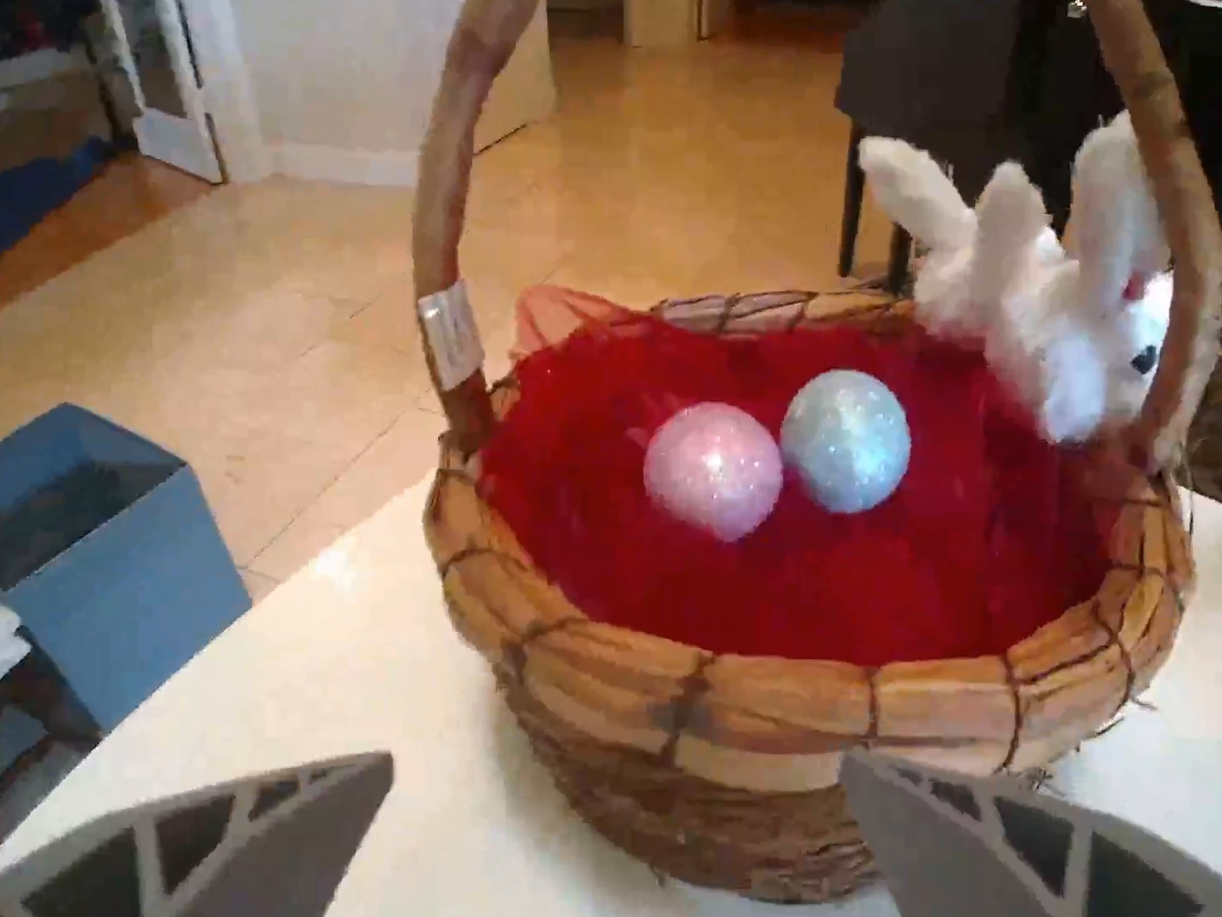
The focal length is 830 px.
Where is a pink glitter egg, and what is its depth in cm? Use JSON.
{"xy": [710, 462], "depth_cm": 22.7}
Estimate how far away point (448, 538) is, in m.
0.241
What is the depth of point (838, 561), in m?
0.242
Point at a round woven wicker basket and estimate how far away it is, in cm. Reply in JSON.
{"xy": [694, 756], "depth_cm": 19.3}
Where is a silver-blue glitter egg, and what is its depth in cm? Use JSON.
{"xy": [846, 433], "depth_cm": 24.6}
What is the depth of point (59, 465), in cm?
135.8
